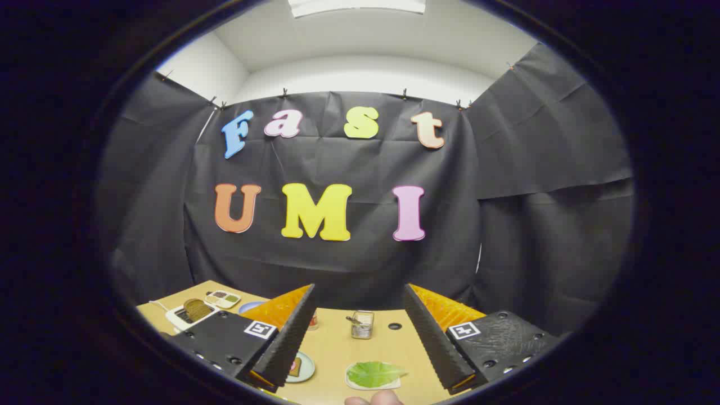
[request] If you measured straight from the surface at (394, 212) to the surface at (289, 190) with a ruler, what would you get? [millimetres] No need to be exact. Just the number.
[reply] 550
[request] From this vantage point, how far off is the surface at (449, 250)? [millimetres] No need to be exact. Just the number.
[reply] 863
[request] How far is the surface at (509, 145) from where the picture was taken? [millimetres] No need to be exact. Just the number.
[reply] 614
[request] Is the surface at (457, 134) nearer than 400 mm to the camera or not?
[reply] No.
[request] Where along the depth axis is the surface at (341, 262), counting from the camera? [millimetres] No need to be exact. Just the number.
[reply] 852
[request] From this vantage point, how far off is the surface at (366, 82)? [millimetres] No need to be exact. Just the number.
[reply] 940
